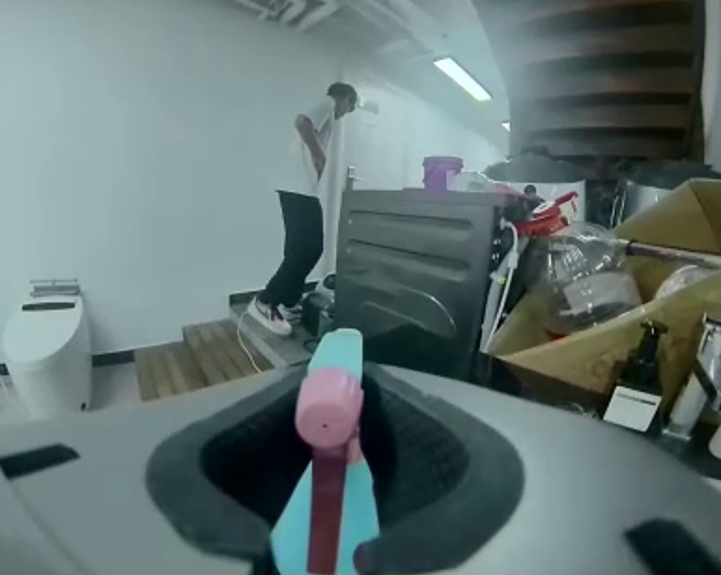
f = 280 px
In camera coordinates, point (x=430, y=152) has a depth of 280.7 cm.
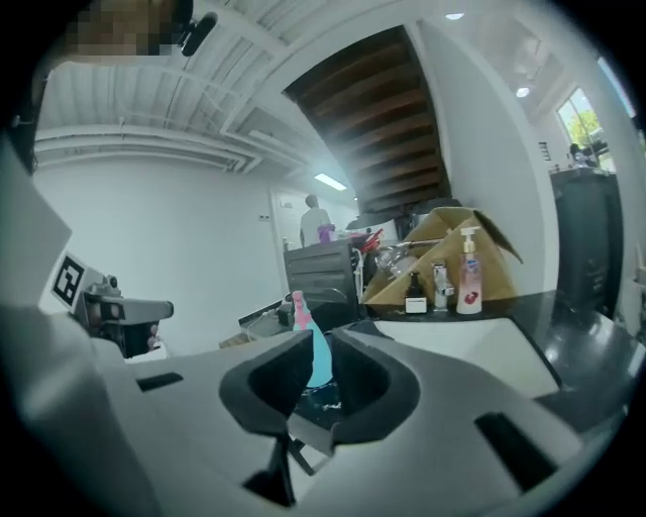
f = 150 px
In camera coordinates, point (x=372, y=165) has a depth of 164.3 cm.
